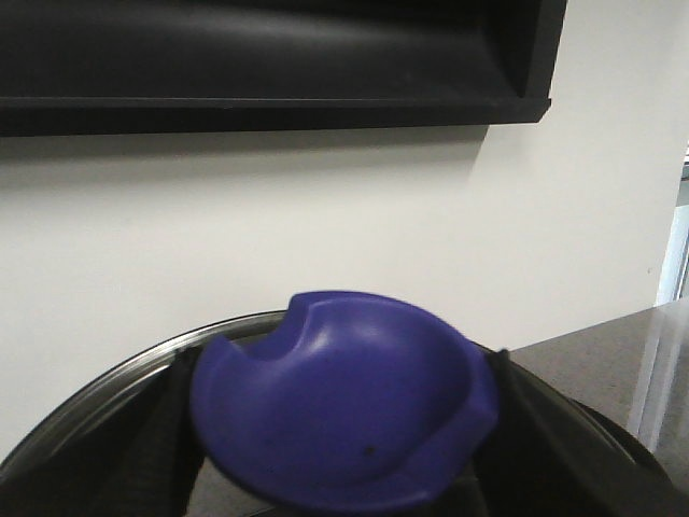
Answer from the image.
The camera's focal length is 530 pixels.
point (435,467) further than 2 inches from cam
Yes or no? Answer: Yes
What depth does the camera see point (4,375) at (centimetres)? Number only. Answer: 39.9
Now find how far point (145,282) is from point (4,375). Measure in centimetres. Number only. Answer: 11.8
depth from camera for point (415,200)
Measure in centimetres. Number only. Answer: 54.1
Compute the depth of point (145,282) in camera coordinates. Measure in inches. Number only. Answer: 16.9
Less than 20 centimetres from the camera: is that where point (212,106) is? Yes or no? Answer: No
